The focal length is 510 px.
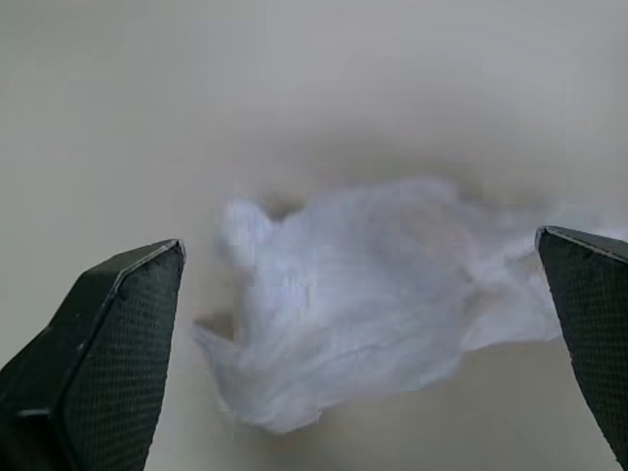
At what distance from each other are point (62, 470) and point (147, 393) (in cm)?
2.0

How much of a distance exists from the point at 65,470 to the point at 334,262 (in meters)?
0.086

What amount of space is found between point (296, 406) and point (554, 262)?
0.062 metres

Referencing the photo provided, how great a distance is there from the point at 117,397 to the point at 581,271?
7.5 centimetres

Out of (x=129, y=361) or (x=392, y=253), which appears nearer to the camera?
(x=129, y=361)

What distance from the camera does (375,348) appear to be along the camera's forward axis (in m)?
0.122

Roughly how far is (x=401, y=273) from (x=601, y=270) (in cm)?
5.8

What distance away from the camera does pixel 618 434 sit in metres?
0.075

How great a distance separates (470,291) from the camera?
0.423 ft

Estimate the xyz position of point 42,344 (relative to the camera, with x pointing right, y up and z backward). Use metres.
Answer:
(-0.034, -0.014, -0.063)

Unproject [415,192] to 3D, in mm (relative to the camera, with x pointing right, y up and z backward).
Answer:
(29, 12, -147)

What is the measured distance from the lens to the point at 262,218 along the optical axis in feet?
0.472

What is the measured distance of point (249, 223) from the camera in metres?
0.142

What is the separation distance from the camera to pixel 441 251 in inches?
5.34

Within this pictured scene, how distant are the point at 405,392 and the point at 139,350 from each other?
2.48 inches

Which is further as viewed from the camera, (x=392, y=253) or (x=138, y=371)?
(x=392, y=253)

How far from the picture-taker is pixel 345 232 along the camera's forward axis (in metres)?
0.140

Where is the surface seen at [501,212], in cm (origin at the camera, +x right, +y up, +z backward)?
(5.2, 0.6, -14.2)

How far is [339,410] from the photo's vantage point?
0.375 ft

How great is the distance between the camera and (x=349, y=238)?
0.455ft
